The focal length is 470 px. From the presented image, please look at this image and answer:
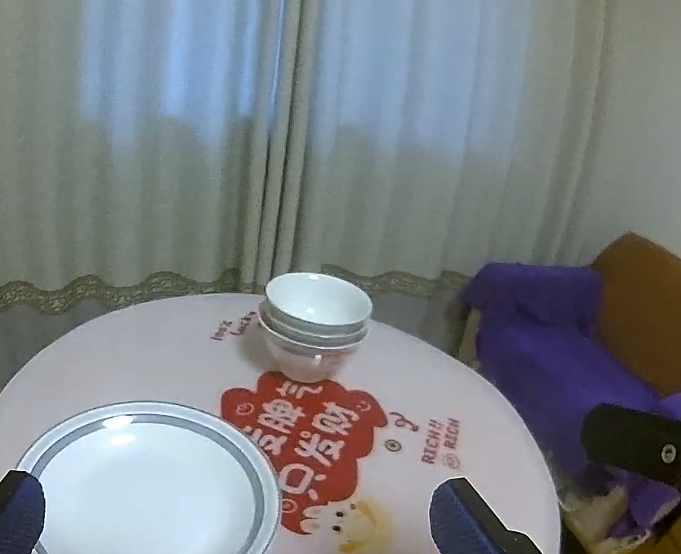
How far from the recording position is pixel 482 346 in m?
1.491

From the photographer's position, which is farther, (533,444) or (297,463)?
(533,444)

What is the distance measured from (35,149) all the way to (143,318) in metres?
0.772

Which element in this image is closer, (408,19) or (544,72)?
(408,19)

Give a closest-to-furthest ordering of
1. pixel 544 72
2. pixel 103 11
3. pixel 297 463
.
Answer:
pixel 297 463
pixel 103 11
pixel 544 72

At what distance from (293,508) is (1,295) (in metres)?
1.168

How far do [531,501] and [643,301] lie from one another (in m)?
1.380

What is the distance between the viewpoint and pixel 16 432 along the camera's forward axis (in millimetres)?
315

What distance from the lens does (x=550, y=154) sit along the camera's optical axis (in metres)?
1.514

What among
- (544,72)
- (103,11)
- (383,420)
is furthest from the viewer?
(544,72)

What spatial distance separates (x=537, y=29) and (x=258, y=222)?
1.138 m

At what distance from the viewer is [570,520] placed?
110.2 cm

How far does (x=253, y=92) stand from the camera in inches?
45.28

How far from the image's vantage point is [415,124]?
1.320 metres

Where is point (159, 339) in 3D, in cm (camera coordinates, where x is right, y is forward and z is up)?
(-19.9, 49.1, -6.7)

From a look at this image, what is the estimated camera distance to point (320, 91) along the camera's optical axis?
120.6 cm

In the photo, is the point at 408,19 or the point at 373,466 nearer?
the point at 373,466

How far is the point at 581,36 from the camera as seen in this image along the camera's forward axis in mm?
1362

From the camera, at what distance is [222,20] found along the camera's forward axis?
41.06 inches

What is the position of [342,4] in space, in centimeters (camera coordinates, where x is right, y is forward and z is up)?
(4.2, 111.4, 72.0)

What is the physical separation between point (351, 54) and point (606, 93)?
995 millimetres

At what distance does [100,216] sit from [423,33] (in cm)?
101.9

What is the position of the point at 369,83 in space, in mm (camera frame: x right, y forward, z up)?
(98, 1238, 533)
